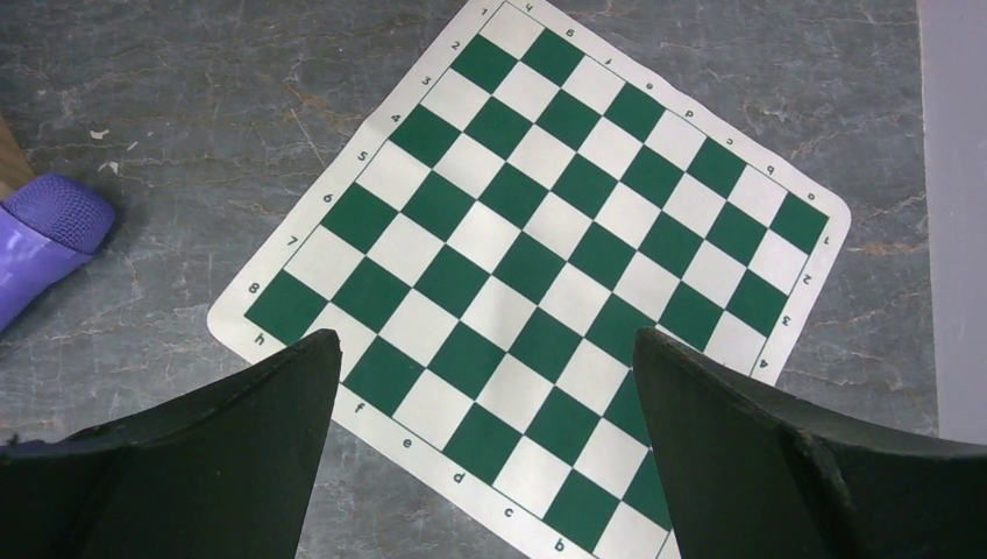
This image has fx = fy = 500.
Find x, y, z, in inches, such that the purple microphone is at the fingertip point plus (x, y, z) along the camera axes x right, y down, z forward. (-9.2, -2.0, 4.7)
